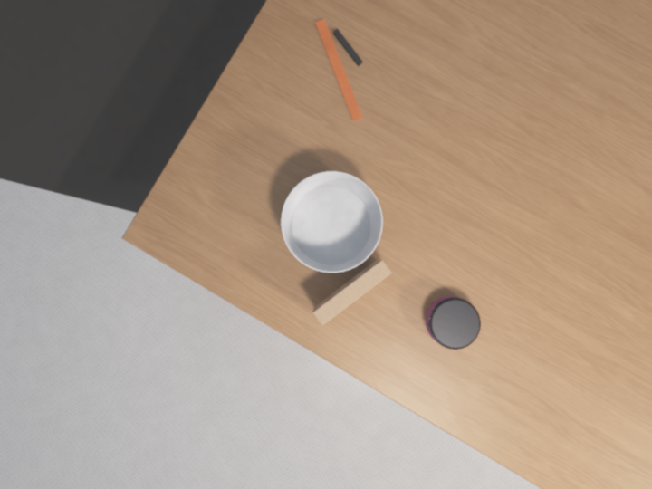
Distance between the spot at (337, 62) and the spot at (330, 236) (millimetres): 306
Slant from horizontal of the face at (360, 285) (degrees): 0
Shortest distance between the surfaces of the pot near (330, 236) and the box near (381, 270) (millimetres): 15
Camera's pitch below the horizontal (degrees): 88
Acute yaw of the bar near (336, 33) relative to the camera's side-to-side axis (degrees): 53
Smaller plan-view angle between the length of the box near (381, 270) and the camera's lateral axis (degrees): 37
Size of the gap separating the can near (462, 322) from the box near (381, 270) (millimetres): 96
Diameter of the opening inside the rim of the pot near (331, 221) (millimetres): 155
